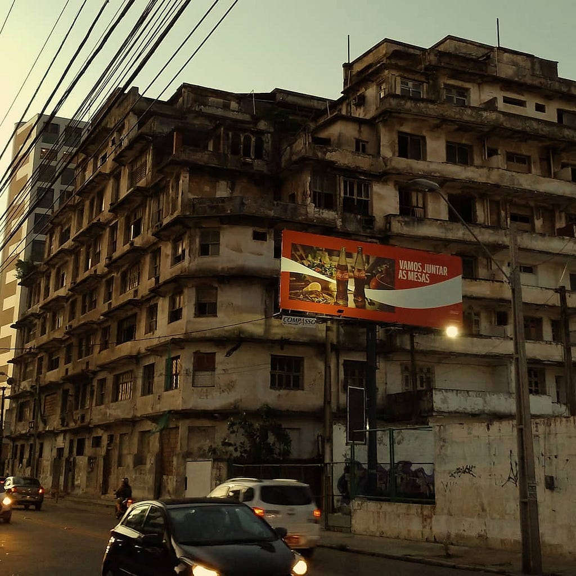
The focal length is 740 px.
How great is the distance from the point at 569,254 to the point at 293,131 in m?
18.8

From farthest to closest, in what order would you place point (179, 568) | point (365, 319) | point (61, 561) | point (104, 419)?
point (104, 419) → point (365, 319) → point (61, 561) → point (179, 568)

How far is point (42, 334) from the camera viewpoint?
6462 centimetres

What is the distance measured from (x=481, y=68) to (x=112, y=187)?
26257mm

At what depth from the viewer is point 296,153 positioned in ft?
135

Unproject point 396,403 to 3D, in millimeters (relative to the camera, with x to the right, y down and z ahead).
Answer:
(5678, 6032, 39031)

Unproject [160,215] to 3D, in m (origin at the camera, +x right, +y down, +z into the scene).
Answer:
(-7.48, -4.22, 43.50)

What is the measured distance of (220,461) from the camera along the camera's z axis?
3238 centimetres

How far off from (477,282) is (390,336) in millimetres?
6622

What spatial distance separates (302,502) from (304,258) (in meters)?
15.2

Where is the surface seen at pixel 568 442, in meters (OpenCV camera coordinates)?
(6.43, 3.55, 17.03)

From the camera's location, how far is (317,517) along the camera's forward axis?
55.5 feet

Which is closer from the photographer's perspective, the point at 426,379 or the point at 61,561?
the point at 61,561

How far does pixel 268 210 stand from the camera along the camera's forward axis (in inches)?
1539

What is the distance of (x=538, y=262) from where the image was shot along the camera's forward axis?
45.8m

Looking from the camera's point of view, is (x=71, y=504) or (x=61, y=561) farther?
(x=71, y=504)

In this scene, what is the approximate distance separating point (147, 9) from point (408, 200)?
35008 millimetres

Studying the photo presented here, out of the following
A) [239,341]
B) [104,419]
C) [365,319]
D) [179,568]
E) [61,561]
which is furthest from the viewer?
[104,419]

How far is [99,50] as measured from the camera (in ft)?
34.7

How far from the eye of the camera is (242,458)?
3612cm

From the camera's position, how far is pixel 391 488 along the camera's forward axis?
22578 mm

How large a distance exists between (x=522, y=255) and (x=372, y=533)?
26.3 m

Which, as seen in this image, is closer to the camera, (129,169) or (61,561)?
(61,561)
